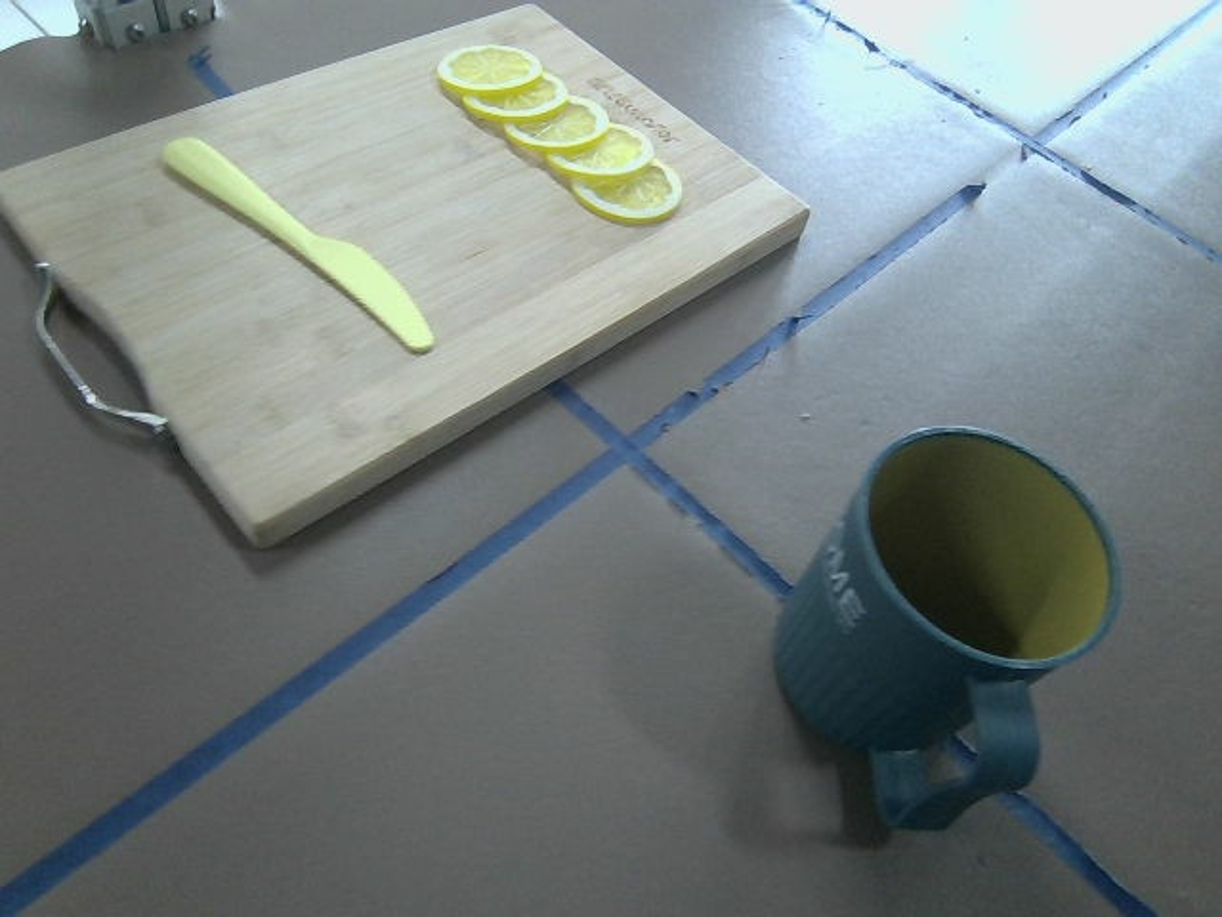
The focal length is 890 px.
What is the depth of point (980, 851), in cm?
30.6
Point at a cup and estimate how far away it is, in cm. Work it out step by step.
Location: (965, 577)
Edges: (869, 751), (1049, 466)
Size in pixels = √((1049 - 869)² + (751 - 466)²) = 337 px
Real size ≈ 11.3 cm
Distance from the camera = focal length × real size / size in pixels = 890 × 11.3 / 337 = 29.8 cm
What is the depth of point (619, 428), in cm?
39.4
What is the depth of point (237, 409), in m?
0.351
